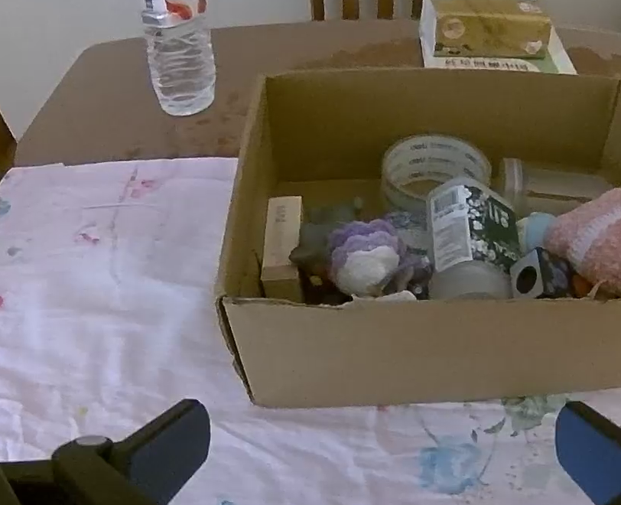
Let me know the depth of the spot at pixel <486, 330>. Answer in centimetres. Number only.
26
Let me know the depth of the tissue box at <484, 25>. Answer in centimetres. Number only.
55
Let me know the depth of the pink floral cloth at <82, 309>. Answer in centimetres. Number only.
40
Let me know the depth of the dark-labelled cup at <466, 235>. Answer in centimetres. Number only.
33
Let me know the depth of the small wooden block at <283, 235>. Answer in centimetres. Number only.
38
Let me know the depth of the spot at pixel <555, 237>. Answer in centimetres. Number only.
33
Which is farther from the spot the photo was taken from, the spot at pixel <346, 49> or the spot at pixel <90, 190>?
spot at pixel <346, 49>
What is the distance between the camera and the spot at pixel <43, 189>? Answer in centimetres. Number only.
50
